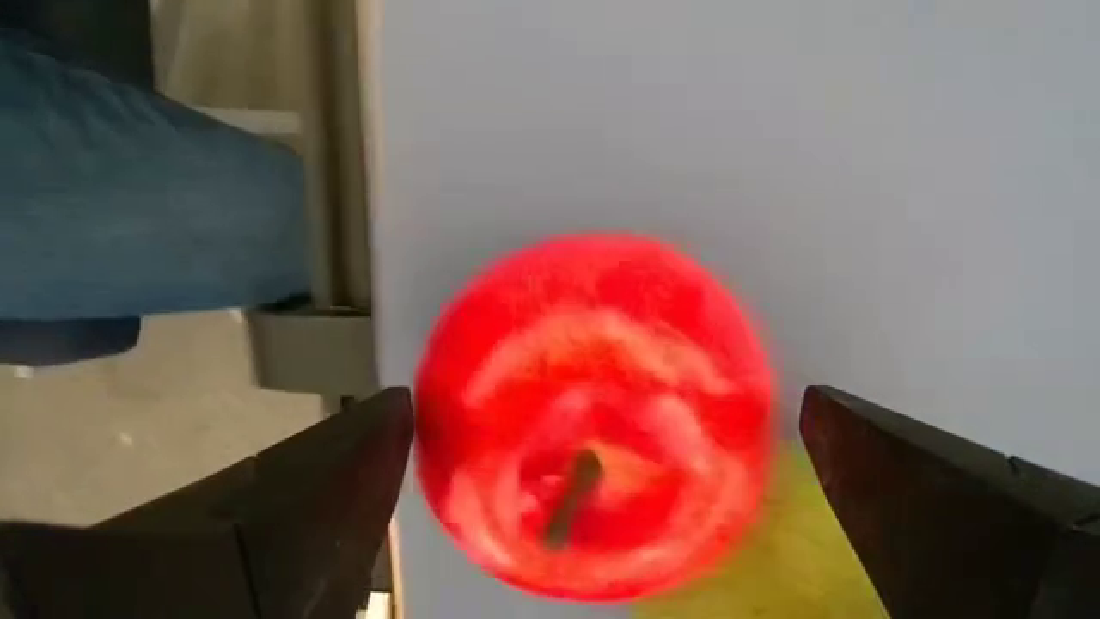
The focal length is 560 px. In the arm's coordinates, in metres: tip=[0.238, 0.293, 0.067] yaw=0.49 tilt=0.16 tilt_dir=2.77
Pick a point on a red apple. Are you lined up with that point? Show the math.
Red apple: at (585, 368)
Spot straight below the gripper: (605, 405)
Offset right in the image ≈ -0.004 m
Offset up in the image ≈ 0.011 m
Image right, in the arm's axes = (cos(yaw), sin(yaw)) = (cos(0.49), sin(0.49)) = (0.882, 0.471)
Image up, in the arm's axes = (-sin(yaw), cos(yaw)) = (-0.471, 0.882)
Move = offset right * image right + offset up * image up = -0.004 * (0.882, 0.471) + 0.011 * (-0.471, 0.882) = (-0.009, 0.008) m
New position = tip + move = (0.238, 0.293) + (-0.009, 0.008) = (0.229, 0.301) m
Length of the move = sqrt((-0.009)^2 + 0.008^2) = 0.012 m
Lined up (within 0.02 m)? 0.012 < 0.02, so yes
